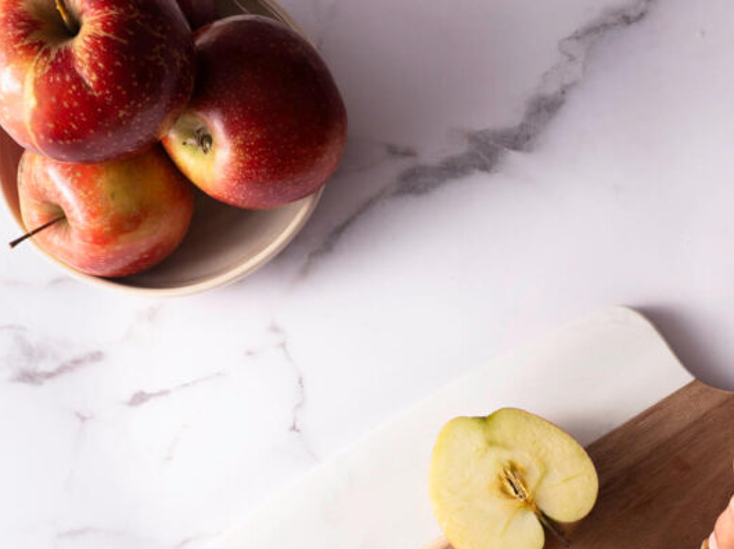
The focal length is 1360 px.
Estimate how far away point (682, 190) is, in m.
0.599
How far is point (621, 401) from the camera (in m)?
0.586
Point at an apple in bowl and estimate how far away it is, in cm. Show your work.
Pixel: (258, 115)
Edge pixels: (252, 15), (263, 209)
Span in pixels = √((263 - 252)² + (209 - 15)²) = 194 px
Real span ≈ 7.5 cm
Depth = focal length · real span / span in pixels = 1360 · 7.5 / 194 = 52.6 cm
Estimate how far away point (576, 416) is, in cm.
58.8
